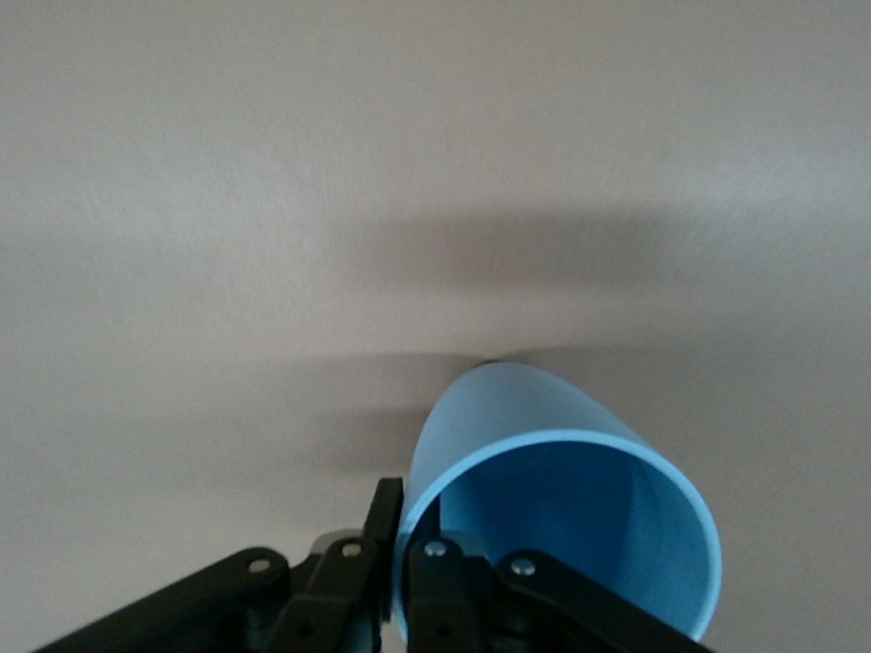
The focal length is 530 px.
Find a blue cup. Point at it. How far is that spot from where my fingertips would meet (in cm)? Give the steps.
Where the fingertips would meet: pixel (406, 531), depth ~ 16.4 cm
Blue cup: pixel (572, 510), depth ~ 19.5 cm
Forward = object depth - fingertip depth = 19.5 - 16.4 = 3.1 cm
Right of the fingertips ~ 5.9 cm
Down from the fingertips ~ 0.4 cm
Distance = sqrt(forward**2 + right**2 + down**2) = sqrt(3.1**2 + 5.9**2 + 0.4**2) = 6.7 cm
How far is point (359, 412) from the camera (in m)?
0.229
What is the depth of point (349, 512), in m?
0.238
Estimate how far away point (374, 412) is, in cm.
22.9
